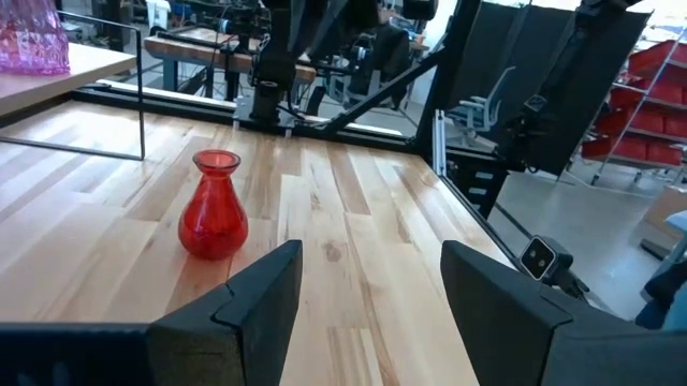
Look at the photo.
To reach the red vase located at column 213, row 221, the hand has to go left.
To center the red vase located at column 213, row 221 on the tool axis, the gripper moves 0.139 m left and 0.082 m down.
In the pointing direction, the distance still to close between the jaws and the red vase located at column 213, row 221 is 0.210 m.
